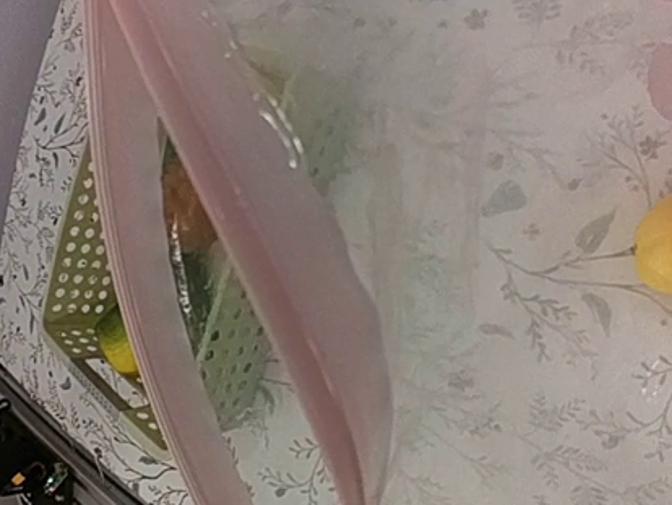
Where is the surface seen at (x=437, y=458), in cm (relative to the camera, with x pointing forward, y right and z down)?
(33.1, 6.4, 13.1)

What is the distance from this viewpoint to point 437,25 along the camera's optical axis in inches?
13.25

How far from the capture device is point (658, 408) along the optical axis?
0.26m

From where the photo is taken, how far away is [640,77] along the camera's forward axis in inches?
10.90

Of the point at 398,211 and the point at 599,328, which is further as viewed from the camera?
the point at 398,211

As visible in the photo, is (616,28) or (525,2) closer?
(616,28)

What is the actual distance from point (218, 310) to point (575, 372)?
22.0cm

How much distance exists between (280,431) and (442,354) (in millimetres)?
147

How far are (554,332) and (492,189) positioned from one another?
0.302 feet

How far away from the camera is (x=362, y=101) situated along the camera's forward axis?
35.4 centimetres

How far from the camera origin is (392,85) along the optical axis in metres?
0.35

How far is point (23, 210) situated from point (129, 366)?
380 mm

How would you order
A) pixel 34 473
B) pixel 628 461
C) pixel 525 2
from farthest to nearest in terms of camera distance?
pixel 34 473
pixel 525 2
pixel 628 461

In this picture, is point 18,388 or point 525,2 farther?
point 18,388

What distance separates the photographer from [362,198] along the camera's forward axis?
14.00 inches

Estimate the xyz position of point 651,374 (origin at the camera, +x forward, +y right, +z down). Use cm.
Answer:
(26.8, 17.5, 6.8)

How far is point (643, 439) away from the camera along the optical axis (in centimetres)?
26.5

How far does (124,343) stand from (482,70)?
1.077 ft

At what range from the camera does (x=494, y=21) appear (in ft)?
1.05

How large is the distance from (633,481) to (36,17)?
0.89 metres

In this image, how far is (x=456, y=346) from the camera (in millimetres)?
331

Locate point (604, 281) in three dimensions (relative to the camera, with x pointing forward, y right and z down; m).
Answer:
(0.287, 0.151, 0.017)

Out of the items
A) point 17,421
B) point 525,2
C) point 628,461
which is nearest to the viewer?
point 628,461
